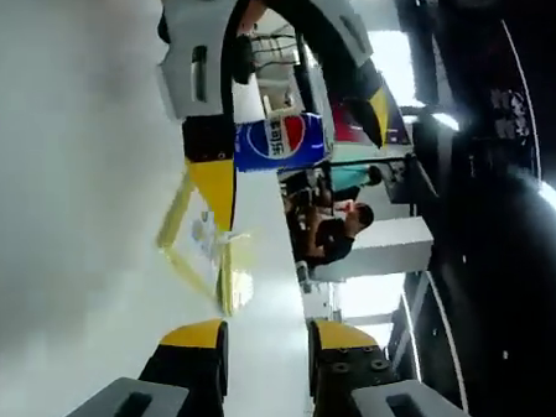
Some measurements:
Q: Which of point column 447, row 354 or point column 164, row 303 is the shorter distance from the camera? Format: JSON
A: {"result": "point column 164, row 303"}
Q: Which of point column 254, row 161 or point column 188, row 74 is the shorter distance from the camera? Format: JSON
A: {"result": "point column 188, row 74"}
Q: Which of point column 369, row 354 or point column 323, row 251 is the shorter distance from the camera? Format: JSON
A: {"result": "point column 369, row 354"}
Q: I'm wondering how far point column 447, row 354 is from point column 323, row 251. In m, please. Format: JSON
A: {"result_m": 3.090}
Q: Estimate how far from the lens point column 218, row 197 is. In m, please. Format: JSON
A: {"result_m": 0.139}
Q: Could you tell me how far apart point column 218, row 197 and point column 254, row 161 really are in m? Format: JSON
A: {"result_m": 0.160}
